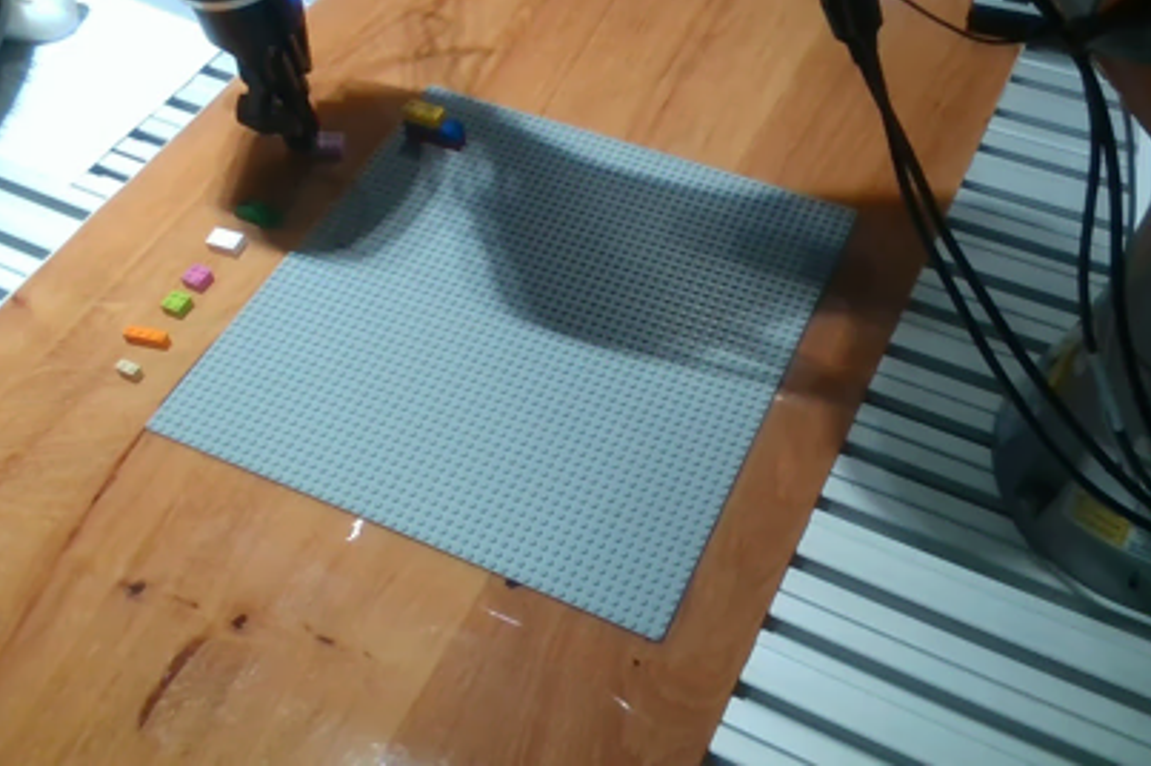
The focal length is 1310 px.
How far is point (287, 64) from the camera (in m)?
0.972
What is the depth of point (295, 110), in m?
1.009
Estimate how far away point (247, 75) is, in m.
0.956
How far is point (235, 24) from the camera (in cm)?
91.8
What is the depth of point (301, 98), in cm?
104.9
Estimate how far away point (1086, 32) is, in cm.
54.3
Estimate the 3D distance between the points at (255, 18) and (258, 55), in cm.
3.5
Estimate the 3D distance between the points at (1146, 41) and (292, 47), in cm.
66.0
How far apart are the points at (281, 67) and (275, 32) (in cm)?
4.5
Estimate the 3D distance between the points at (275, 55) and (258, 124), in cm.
5.2
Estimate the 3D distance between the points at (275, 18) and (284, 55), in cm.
4.5
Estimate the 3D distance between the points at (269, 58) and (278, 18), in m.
0.042
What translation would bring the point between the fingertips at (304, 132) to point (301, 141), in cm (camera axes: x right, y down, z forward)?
0.4, 0.9, -2.7
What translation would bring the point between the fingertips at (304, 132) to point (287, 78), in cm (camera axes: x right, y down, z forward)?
0.6, -3.3, -8.1
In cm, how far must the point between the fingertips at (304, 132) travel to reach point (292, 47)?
8.9
